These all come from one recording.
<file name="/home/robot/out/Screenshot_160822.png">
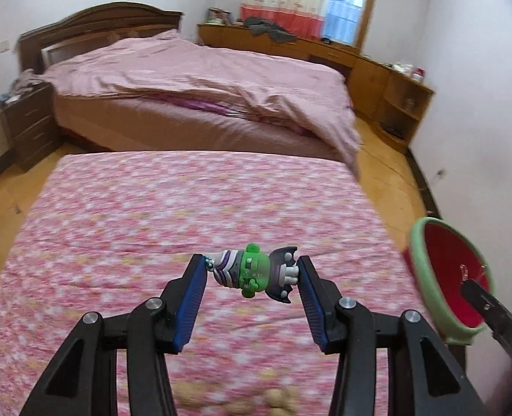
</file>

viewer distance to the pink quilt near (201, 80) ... 81.3 cm
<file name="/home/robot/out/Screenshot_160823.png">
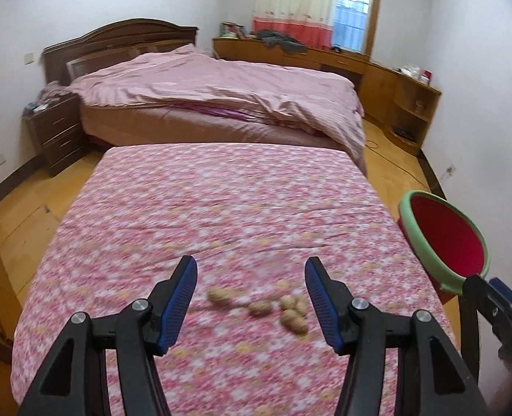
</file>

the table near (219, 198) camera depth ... 34.8 cm
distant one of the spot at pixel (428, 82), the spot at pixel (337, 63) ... the spot at pixel (337, 63)
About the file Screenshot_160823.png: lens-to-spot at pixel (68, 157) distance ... 126.9 cm
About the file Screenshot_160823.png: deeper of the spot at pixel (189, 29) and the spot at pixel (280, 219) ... the spot at pixel (189, 29)
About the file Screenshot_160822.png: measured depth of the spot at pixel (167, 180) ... 31.8 cm
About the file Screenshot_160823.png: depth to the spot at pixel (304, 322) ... 20.5 cm
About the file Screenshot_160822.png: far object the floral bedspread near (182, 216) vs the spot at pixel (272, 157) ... the spot at pixel (272, 157)
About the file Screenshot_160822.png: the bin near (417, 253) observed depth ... 26.1 cm
